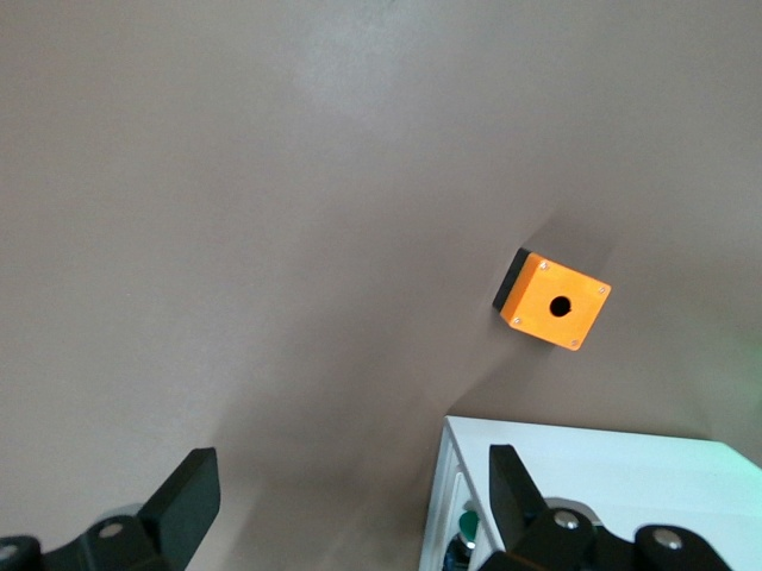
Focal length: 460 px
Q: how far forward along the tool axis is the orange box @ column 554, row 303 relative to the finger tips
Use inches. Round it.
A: Around 11 in forward.
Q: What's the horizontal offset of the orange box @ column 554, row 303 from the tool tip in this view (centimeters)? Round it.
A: 18 cm to the right, roughly.
